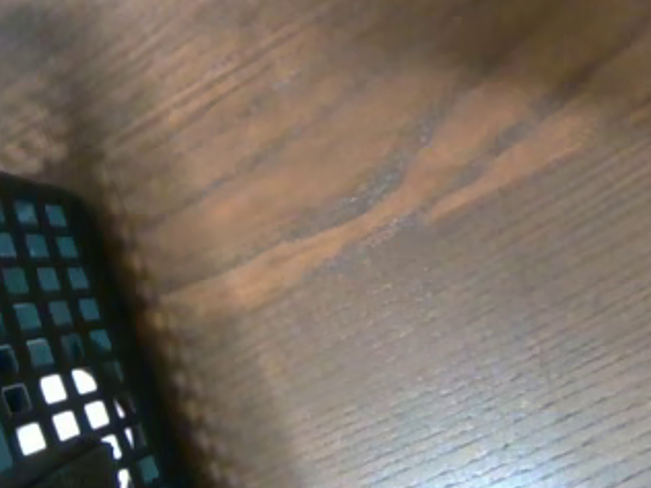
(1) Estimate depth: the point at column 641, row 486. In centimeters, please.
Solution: 20.5
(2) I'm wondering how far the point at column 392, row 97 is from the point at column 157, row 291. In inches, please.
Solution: 4.6
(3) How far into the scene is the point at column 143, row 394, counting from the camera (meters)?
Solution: 0.261
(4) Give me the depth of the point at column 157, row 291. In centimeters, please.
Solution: 27.2
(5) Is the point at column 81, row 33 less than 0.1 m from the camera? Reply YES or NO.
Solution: NO
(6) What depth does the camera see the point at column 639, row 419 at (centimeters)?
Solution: 20.5
